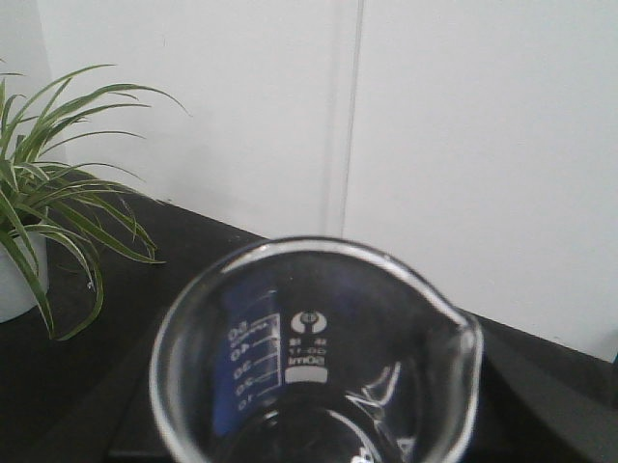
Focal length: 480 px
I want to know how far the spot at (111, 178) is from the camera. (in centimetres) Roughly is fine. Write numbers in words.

one hundred nine centimetres

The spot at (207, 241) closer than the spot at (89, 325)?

no

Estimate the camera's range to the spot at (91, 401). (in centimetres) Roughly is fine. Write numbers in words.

eight centimetres

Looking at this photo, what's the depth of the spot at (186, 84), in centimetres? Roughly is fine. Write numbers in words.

eighty-seven centimetres

